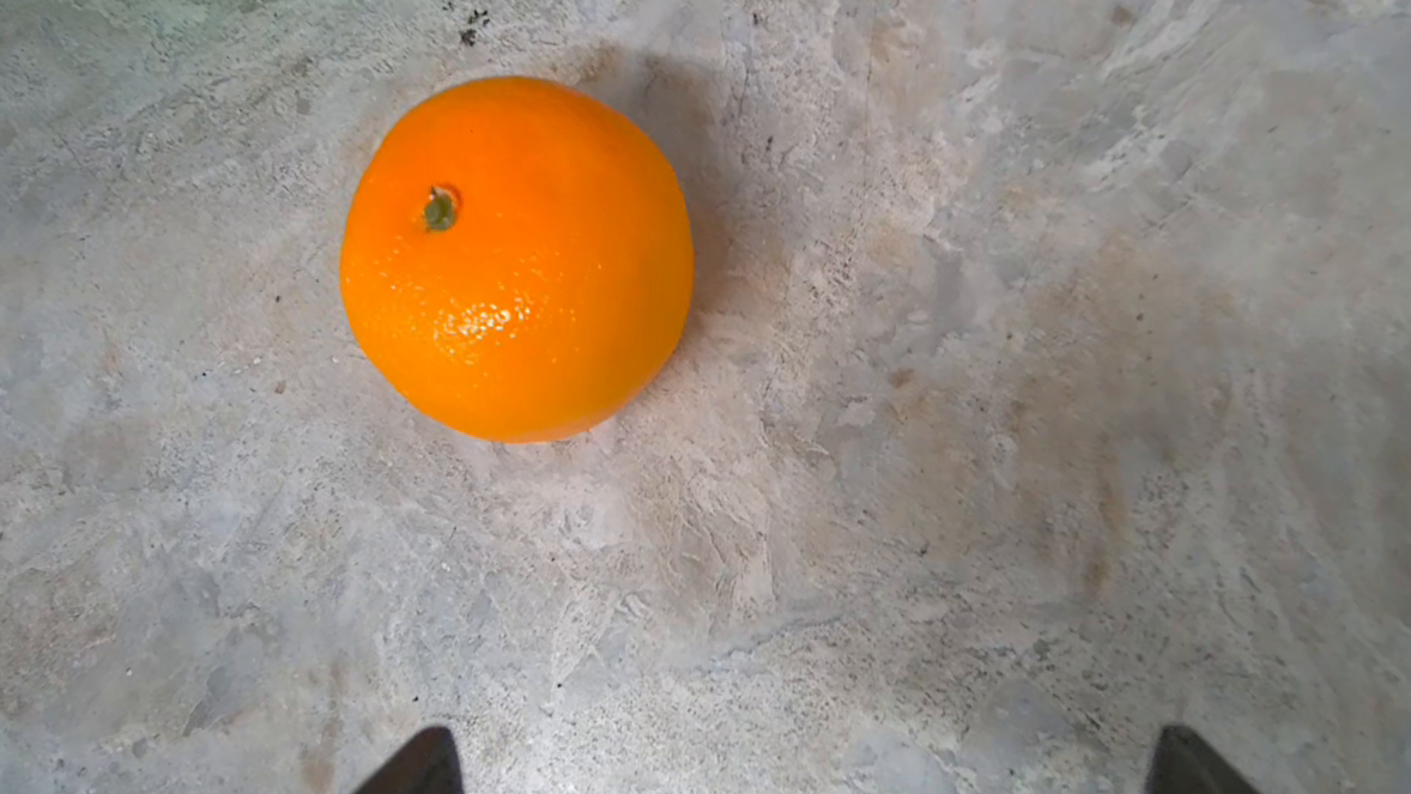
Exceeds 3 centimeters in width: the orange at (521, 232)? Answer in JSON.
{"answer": true}
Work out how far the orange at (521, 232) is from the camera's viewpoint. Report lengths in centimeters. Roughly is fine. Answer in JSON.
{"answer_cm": 16}
